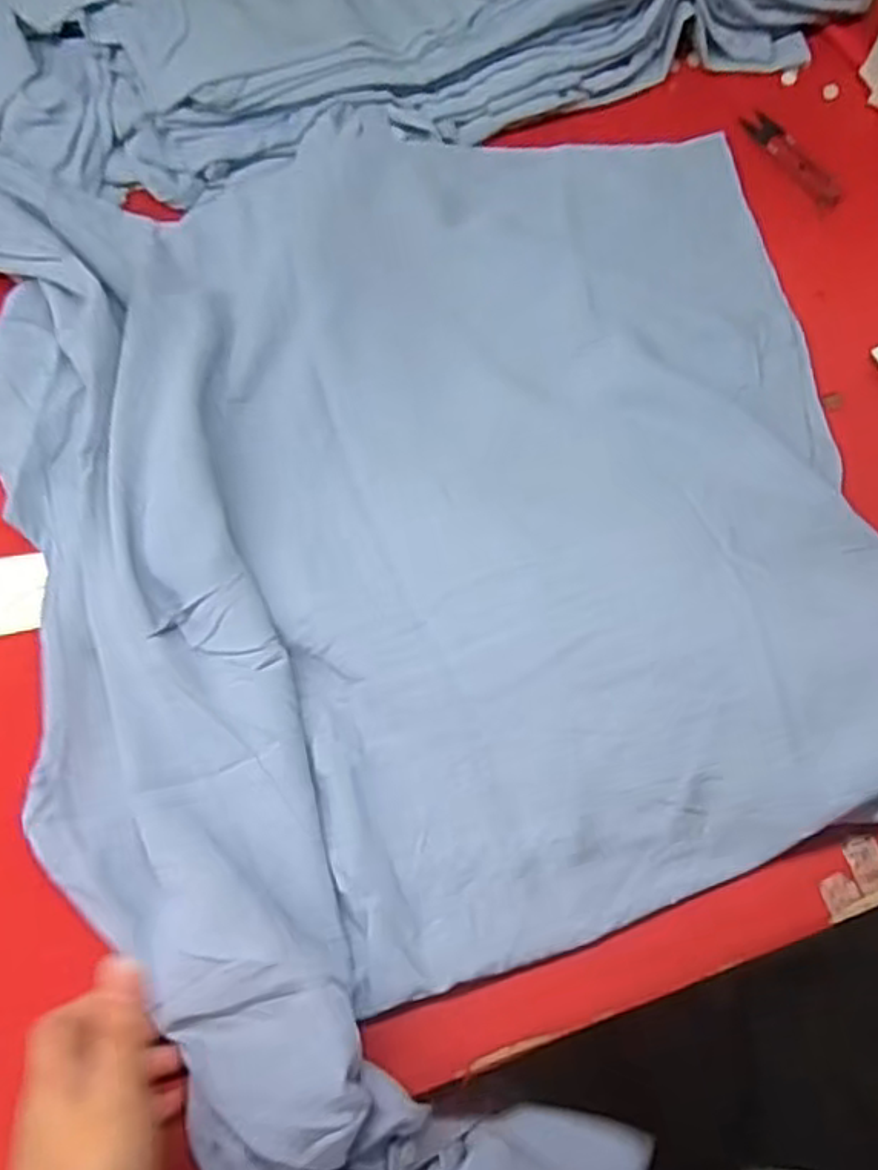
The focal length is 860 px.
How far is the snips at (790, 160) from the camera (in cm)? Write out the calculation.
Opposite edges: (744, 116), (835, 206)
Physical size ≈ 9.2 cm
Size in the image = √((835 - 744)² + (206 - 116)²) = 128 px
Distance = focal length · physical size / size in the image = 860 · 9.2 / 128 = 61.8 cm
